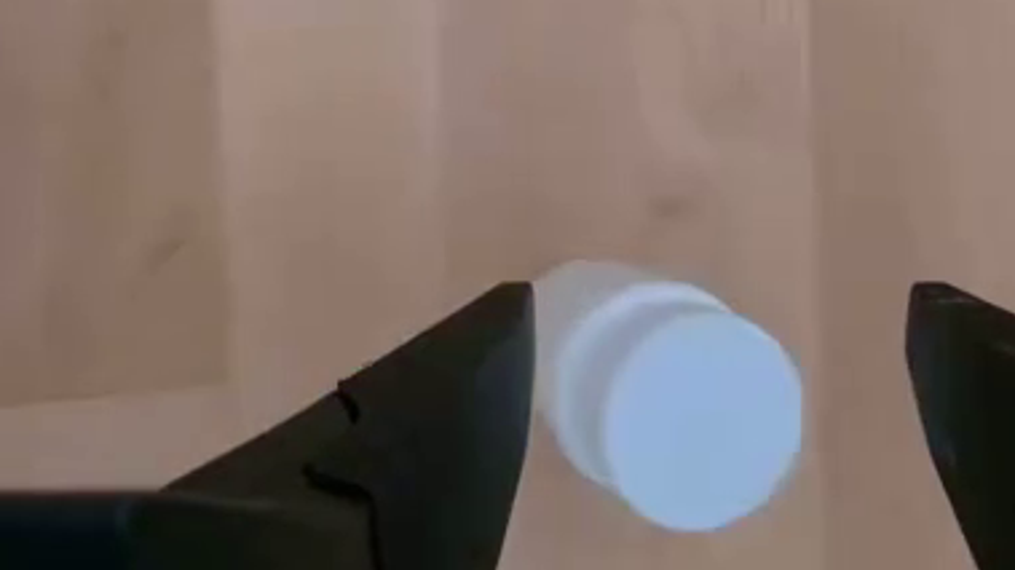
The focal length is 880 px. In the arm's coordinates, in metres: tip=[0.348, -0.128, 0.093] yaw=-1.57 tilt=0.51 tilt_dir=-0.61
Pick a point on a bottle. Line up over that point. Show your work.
Bottle: pixel (668, 389)
Going straight down, the gripper lands at: (630, 291)
Offset right in the image ~ 0.004 m
Offset up in the image ~ -0.014 m
Image right, in the arm's axes = (cos(yaw), sin(yaw)) = (cos(-1.57), sin(-1.57)) = (0.001, -1.000)
Image up, in the arm's axes = (-sin(yaw), cos(yaw)) = (1.000, 0.001)
Move = offset right * image right + offset up * image up = 0.004 * (0.001, -1.000) + (-0.014) * (1.000, 0.001) = (-0.014, -0.004) m
Target = tip + move = (0.348, -0.128) + (-0.014, -0.004) = (0.334, -0.132) m
Distance to move = sqrt((-0.014)**2 + (-0.004)**2) = 0.015 m
Lined up already (within 0.02 m)? 0.015 < 0.02, so yes
